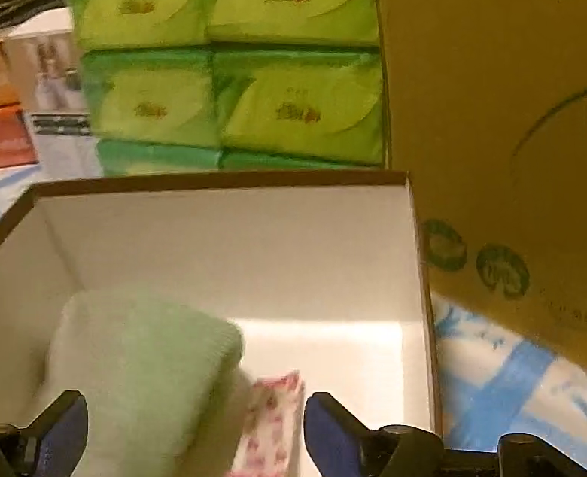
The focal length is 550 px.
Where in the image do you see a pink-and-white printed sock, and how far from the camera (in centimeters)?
(268, 448), 28.9 centimeters

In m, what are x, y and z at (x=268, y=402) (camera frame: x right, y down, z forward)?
(-0.013, 0.096, 0.322)

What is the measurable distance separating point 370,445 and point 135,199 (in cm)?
28.0

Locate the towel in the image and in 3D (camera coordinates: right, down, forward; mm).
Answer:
[144, 388], at (-74, 75, 269)

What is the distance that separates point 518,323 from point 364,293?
10.9 centimetres

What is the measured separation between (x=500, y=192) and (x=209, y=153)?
23.2cm

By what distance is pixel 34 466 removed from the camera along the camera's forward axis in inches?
3.33

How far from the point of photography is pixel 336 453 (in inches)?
4.15

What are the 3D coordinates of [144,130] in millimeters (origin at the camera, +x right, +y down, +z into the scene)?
(-124, -93, 460)

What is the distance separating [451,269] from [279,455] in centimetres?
17.9

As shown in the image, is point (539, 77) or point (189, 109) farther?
point (189, 109)

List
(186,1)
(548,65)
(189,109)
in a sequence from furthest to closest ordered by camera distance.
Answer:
(189,109) > (186,1) > (548,65)

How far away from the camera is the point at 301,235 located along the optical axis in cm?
34.5

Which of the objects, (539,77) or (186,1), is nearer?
(539,77)

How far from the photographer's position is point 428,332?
22.6cm

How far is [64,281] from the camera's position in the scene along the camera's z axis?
377 mm

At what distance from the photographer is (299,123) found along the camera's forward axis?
404 mm

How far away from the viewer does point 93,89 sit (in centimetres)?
45.7

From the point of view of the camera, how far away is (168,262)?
0.368 metres
